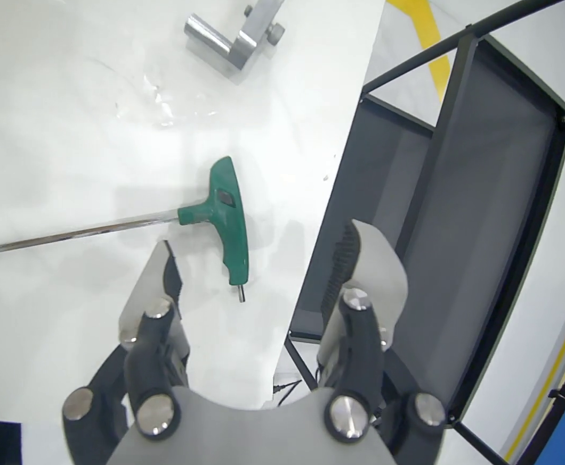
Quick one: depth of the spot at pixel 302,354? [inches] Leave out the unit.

37.0

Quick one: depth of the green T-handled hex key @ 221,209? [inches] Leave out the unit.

5.6

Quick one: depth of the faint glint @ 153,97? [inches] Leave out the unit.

5.0

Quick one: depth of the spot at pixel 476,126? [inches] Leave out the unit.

19.1

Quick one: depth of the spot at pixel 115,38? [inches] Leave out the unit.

4.6

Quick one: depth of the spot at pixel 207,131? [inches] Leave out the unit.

5.6

